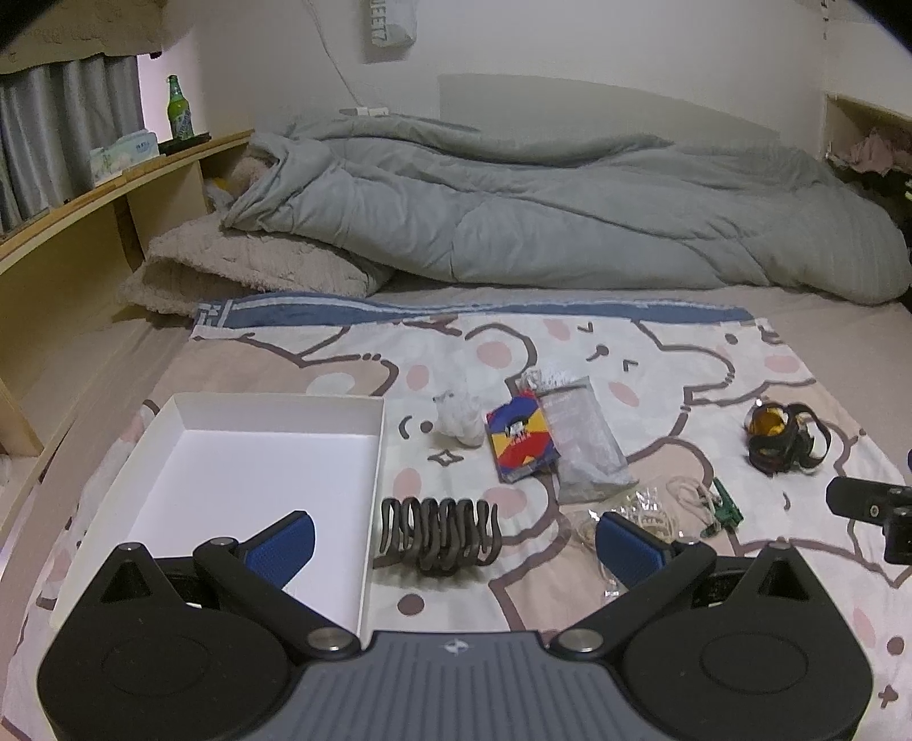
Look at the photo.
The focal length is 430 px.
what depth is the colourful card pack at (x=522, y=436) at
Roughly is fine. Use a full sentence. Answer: From the viewpoint of this photo, the colourful card pack at (x=522, y=436) is 43 centimetres away.
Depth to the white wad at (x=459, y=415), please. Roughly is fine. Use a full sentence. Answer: The white wad at (x=459, y=415) appears at a camera distance of 44 centimetres.
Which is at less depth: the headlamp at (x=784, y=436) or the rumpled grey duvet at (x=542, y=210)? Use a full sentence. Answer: Of the headlamp at (x=784, y=436) and the rumpled grey duvet at (x=542, y=210), the camera is closer to the headlamp.
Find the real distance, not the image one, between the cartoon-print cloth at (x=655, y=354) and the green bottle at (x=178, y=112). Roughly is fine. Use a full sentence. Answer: In the real scene, the cartoon-print cloth at (x=655, y=354) and the green bottle at (x=178, y=112) are separated by 136 centimetres, point to point.
